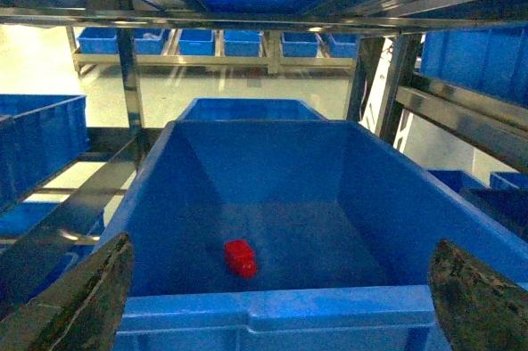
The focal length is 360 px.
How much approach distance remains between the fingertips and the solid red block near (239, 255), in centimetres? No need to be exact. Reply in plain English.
The solid red block near (239, 255) lies ahead of the gripper tips, along the gripper axis, by 29 centimetres.

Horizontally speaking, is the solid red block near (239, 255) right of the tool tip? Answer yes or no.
No

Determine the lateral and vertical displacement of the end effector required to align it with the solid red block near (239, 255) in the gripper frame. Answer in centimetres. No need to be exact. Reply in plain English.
The in-plane displacement from the gripper axis to the solid red block near (239, 255) amounts to 3 centimetres left and 29 centimetres down.

